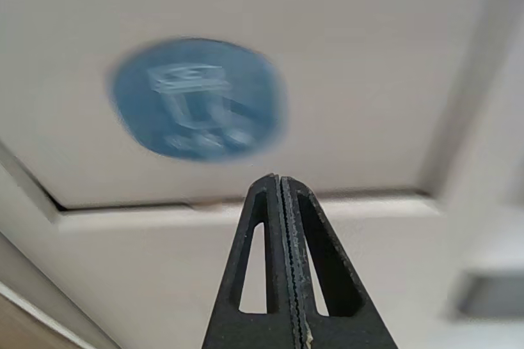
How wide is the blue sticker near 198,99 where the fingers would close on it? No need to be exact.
Around 0.10 m across.
